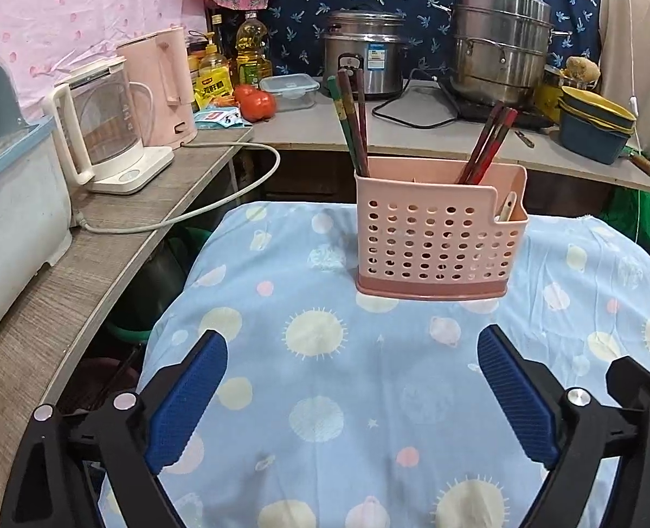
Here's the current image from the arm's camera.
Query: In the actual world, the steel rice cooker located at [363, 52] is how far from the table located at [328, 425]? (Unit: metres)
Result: Roughly 0.845 metres.
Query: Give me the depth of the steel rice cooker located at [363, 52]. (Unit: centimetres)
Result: Roughly 74.5 centimetres.
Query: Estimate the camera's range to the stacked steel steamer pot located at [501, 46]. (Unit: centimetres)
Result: Roughly 57.9 centimetres.
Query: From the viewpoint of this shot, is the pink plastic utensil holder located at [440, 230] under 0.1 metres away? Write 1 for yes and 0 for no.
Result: 0
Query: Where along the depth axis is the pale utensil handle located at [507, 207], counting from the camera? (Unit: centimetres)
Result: Roughly 34.0 centimetres.
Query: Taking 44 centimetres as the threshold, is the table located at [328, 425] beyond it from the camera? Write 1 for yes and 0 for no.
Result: 0
